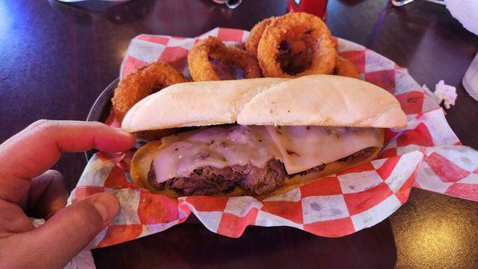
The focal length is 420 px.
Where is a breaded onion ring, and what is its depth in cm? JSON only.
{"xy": [292, 35], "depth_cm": 38.1}
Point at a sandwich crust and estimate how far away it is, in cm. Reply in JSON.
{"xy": [268, 103], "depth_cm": 28.7}
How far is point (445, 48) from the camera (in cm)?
46.9
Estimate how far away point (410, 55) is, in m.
0.460
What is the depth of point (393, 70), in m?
0.380
